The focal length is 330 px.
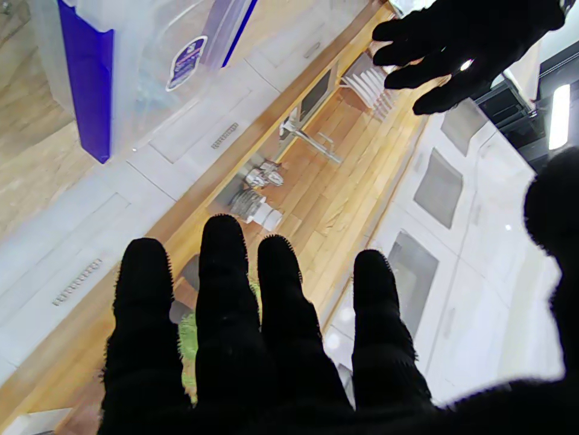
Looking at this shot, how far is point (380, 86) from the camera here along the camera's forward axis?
0.87 metres

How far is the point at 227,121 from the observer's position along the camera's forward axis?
657 millimetres

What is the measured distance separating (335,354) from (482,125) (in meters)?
0.87

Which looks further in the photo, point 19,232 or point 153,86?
point 19,232

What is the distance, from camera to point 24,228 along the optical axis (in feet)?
1.47

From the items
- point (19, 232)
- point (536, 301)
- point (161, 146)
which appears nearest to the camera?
point (19, 232)

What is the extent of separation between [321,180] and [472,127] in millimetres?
614

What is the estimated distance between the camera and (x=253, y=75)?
0.72 metres

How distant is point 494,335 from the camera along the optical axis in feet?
2.31

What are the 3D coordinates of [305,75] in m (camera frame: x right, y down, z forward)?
(0.039, -0.342, 0.794)

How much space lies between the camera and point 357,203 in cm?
69.6

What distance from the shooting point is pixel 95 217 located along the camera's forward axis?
1.639 feet

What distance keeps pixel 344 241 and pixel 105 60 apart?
0.54m

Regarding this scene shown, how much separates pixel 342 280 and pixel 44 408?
47.4cm

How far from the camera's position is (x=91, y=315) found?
0.47 meters

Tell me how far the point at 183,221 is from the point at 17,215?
21.8cm

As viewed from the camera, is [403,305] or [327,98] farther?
[327,98]

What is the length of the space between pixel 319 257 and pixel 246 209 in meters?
0.16

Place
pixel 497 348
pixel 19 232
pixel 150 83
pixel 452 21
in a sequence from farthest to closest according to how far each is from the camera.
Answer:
pixel 497 348 > pixel 19 232 > pixel 452 21 > pixel 150 83

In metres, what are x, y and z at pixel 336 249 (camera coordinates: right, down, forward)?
(0.091, 0.062, 0.638)

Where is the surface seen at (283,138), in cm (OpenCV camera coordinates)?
(-1.1, -16.7, 69.4)

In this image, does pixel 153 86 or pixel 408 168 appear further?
pixel 408 168

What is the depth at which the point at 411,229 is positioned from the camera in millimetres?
722
